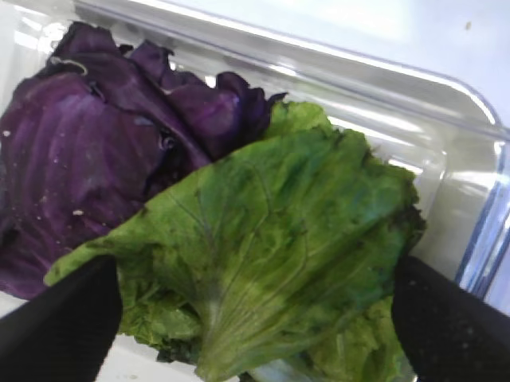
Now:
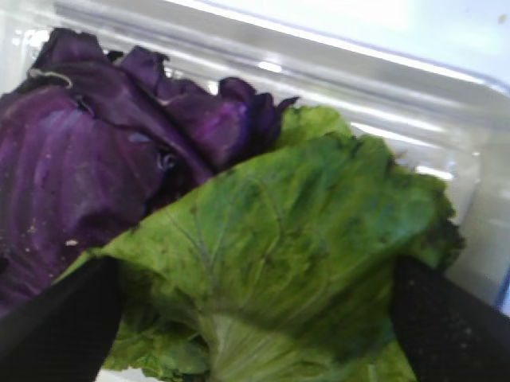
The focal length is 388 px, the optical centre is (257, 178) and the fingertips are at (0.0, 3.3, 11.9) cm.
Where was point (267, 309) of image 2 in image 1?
[254, 280]
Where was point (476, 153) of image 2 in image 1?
[443, 149]
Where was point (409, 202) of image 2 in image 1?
[380, 189]
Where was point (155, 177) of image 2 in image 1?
[156, 156]
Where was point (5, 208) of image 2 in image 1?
[20, 181]
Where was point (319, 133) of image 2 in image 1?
[304, 125]
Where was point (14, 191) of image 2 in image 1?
[29, 166]
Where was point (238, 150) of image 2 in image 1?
[231, 136]
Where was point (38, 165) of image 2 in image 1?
[53, 142]
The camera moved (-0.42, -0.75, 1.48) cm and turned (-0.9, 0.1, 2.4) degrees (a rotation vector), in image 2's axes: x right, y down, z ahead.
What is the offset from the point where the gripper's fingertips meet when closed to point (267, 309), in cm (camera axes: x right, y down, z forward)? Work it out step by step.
Same point in image 1: (254, 280)
Lens distortion: small
Corrected for the turn = (254, 280) rotated by (0.9, -0.1, -2.4) degrees = (257, 274)
Parallax in y = 274 - 309 = -35 px
Pixels from centre = 274 - 178 = 96 px
Depth = (focal length * move down - pixels from centre * move ahead) / parallax = (388 * (-0.75) - 96 * 1.48) / (-35) = (-291 - 142.08) / (-35) = -433.08 / (-35) = 12.4 cm
Right of the camera = (x - centre x) * depth / focal length = (267 - 257) * 12.4 / 388 = 0.3 cm
Down from the camera = (y - centre y) * depth / focal length = (309 - 178) * 12.4 / 388 = 4.2 cm
From the fingertips = (right, down, depth) - fingertips = (0.3, 4.2, 12.4) - (0.0, 3.3, 11.9) = (0.3, 0.9, 0.5) cm
Between the fingers? yes
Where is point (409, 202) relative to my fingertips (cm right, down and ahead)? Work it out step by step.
Same point in image 1: (380, 189)
Lens distortion: small
Corrected for the turn = (380, 189) rotated by (0.9, -0.1, -2.4) degrees = (379, 178)
Parallax in x = 379 - 409 = -30 px
Pixels from centre = 379 - 257 = 122 px
Depth = (focal length * move right - pixels from centre * move ahead) / parallax = (388 * (-0.42) - 122 * 1.48) / (-30) = (-162.96 - 180.56) / (-30) = -343.52 / (-30) = 11.5 cm
Right of the camera = (x - centre x) * depth / focal length = (409 - 257) * 11.5 / 388 = 4.5 cm
Down from the camera = (y - centre y) * depth / focal length = (202 - 178) * 11.5 / 388 = 0.7 cm
From the fingertips = (right, down, depth) - fingertips = (4.5, 0.7, 11.5) - (0.0, 3.3, 11.9) = (4.5, -2.6, -0.4) cm
Between the fingers? no
